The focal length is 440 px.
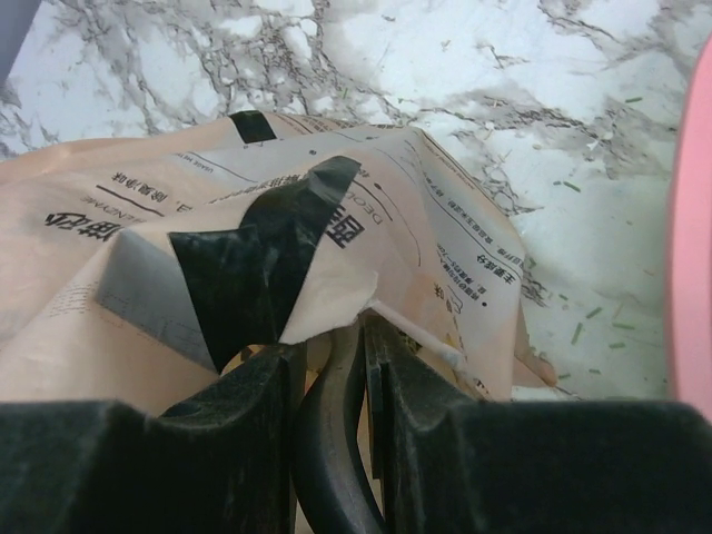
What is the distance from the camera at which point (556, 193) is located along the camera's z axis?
25.6cm

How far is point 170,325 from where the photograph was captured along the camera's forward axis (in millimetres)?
126

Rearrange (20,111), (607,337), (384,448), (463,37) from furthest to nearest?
(20,111), (463,37), (607,337), (384,448)

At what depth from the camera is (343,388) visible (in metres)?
0.110

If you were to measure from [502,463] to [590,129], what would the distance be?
26.8 centimetres

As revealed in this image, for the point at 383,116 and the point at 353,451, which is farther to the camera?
the point at 383,116

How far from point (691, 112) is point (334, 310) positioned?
15.3 centimetres

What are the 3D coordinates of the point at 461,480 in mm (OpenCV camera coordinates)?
(9, 18, 38)

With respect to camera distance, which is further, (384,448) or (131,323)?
(131,323)

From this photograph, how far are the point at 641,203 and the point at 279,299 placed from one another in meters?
0.216

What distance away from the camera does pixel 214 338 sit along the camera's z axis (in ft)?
0.421

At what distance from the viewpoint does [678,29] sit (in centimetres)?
23.5

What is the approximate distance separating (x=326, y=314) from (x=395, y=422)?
0.204ft

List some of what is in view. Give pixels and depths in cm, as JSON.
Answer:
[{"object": "bag", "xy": [134, 245], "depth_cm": 12.1}]

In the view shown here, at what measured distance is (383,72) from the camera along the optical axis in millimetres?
298

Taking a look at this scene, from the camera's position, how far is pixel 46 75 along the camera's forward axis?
432 millimetres

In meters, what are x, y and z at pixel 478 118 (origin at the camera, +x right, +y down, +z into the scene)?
(0.076, -0.094, 0.274)

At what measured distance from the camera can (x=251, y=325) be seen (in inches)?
5.05
